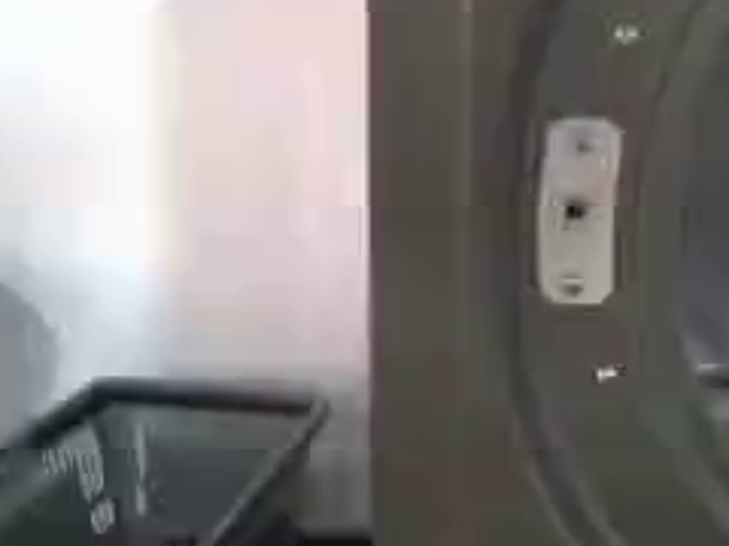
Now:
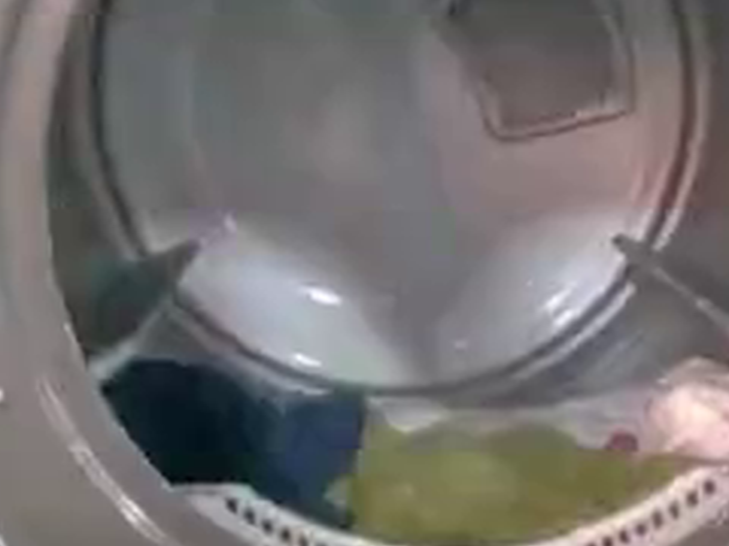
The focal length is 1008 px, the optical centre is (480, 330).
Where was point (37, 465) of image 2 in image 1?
[638, 441]
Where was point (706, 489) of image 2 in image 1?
out of view
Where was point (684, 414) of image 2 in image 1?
out of view
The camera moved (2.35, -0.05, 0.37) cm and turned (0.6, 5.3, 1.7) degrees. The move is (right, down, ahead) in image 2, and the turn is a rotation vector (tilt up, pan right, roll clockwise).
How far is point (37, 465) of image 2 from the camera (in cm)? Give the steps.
Same point in image 1: (638, 441)
Lens distortion: small
With the camera's turn undone = (638, 441) rotated by (-0.6, -5.3, -1.7) degrees = (547, 447)
Shift in x = 547 - 37 = 510 px
Pixels from centre = 547 - 480 = 67 px
Depth = (focal length * move right - pixels from centre * move ahead) / shift = (1008 * 2.35 - 67 * 0.37) / 510 = (2368.8 - 24.79) / 510 = 2344.01 / 510 = 4.6 cm
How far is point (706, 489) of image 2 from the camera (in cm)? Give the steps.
Same point in image 1: out of view, so can't triangulate
Depth by eye: about 5.3 cm
